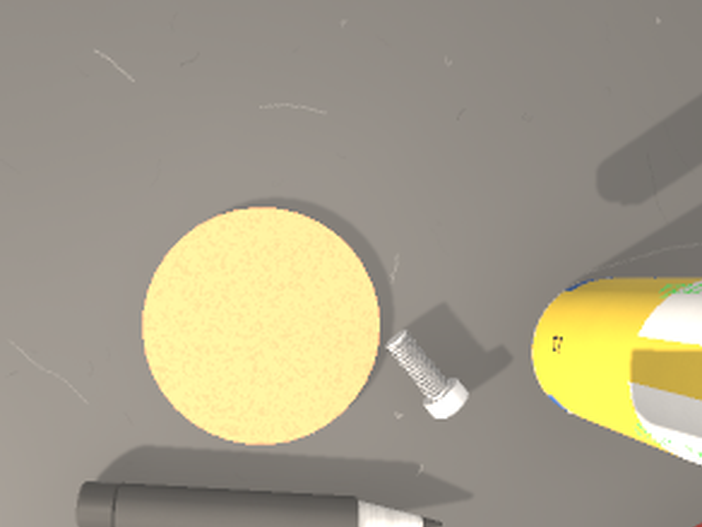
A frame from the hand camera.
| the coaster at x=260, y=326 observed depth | 24.1 centimeters |
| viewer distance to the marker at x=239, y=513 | 22.5 centimeters |
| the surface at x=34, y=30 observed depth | 23.4 centimeters |
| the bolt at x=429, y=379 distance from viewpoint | 24.2 centimeters |
